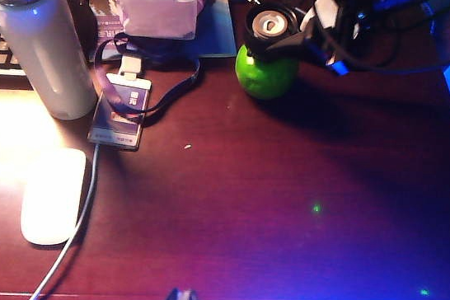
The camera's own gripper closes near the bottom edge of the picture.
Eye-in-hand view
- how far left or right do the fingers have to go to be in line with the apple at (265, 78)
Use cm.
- From here, 6 centimeters right.
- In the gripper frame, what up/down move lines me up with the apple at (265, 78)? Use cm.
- You'd move 7 centimeters down.
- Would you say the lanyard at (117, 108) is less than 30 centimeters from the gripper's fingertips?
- no
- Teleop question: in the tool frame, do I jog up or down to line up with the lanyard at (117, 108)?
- Move down.
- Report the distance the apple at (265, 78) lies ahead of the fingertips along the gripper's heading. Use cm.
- About 38 centimeters.
